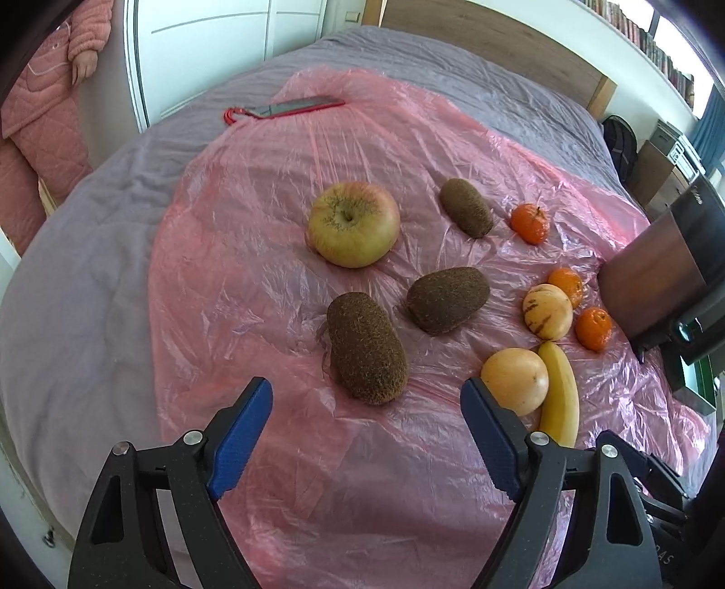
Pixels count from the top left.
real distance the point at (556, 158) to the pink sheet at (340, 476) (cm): 71
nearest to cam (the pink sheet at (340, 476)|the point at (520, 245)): pink sheet at (340, 476)
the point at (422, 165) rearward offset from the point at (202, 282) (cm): 10
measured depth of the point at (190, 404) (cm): 13
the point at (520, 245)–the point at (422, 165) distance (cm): 13
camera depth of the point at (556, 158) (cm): 46
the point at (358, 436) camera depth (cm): 13
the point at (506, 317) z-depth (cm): 21
